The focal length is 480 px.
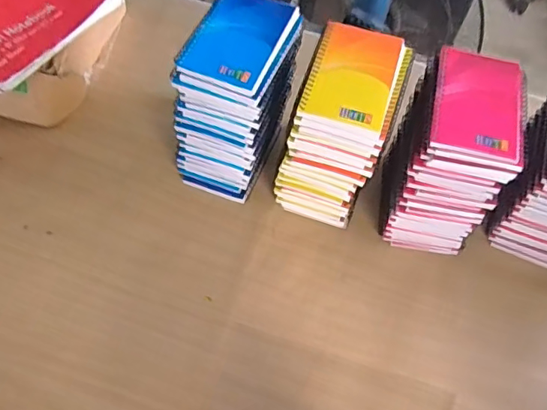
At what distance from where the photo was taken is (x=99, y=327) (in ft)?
1.658

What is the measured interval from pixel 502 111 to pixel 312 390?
1.085 feet

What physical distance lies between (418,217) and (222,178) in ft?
0.757

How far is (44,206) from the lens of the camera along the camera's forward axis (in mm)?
587

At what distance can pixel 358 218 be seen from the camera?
61.1 centimetres

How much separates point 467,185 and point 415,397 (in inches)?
8.84

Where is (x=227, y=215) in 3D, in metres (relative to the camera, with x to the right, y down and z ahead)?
(-0.057, 0.015, 0.595)

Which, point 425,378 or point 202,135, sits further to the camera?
point 202,135

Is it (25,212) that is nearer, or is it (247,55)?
(247,55)

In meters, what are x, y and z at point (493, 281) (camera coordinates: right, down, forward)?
(0.262, 0.094, 0.580)

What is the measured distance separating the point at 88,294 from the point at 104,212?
11.0cm

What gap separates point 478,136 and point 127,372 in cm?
41.6

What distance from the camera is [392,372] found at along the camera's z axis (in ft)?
1.627

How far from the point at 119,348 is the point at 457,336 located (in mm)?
374

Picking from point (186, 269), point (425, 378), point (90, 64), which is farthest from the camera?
point (90, 64)

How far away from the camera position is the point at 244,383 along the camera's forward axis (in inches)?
18.64

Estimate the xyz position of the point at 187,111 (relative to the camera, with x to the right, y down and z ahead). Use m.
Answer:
(-0.092, -0.096, 0.536)

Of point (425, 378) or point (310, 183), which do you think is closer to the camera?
point (425, 378)

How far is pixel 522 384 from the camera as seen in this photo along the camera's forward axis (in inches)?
20.12

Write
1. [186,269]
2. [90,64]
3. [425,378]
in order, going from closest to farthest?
1. [425,378]
2. [186,269]
3. [90,64]

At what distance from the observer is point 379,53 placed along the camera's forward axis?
54.0 centimetres

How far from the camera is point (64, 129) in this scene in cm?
65.0

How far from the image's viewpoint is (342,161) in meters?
0.511
